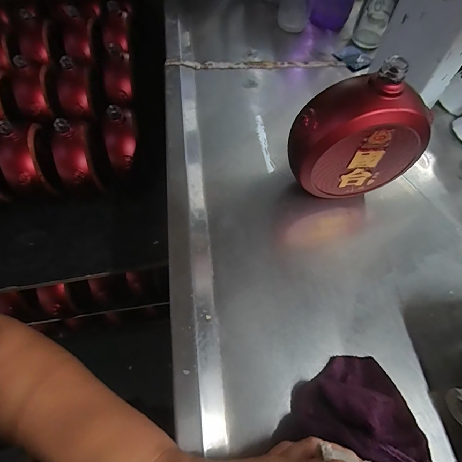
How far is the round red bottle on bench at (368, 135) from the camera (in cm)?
35.6
